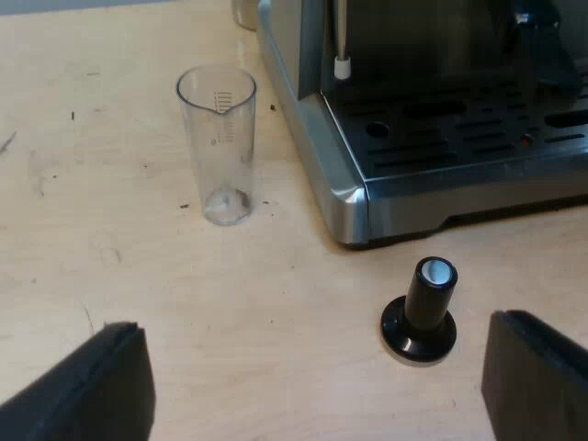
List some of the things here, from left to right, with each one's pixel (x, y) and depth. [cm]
clear plastic measuring cup: [218, 103]; 39.5 cm
silver espresso machine: [413, 118]; 45.6 cm
black coffee tamper: [418, 325]; 34.8 cm

